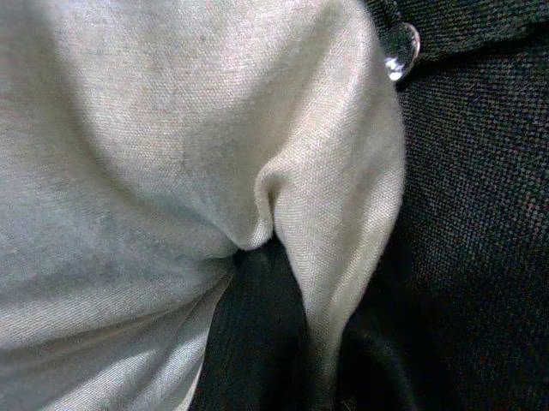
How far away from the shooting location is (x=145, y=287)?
7.6 cm

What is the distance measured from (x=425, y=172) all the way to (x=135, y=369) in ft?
0.280

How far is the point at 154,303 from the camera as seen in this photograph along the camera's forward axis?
0.078 metres

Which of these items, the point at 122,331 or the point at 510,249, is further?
the point at 122,331

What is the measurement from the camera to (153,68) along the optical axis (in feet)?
0.185

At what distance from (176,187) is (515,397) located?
0.234ft

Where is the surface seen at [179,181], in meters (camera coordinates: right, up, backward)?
(-0.016, 0.004, -0.060)

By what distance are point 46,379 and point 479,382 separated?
0.098 meters

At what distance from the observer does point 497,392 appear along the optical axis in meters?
0.066

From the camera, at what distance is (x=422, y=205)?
0.076 meters

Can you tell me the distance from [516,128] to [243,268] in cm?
5.6

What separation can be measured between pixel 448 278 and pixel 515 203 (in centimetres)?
1.9

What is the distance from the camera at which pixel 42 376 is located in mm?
85

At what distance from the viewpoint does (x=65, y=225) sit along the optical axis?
0.204ft

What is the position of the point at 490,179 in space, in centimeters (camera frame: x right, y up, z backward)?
(4.2, 0.4, -6.7)

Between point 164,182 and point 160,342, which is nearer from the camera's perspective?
point 164,182

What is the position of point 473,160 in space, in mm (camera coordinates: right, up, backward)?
(39, 8, -68)

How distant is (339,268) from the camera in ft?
0.210

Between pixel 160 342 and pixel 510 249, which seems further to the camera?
pixel 160 342

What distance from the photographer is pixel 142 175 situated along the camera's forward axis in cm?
6.0
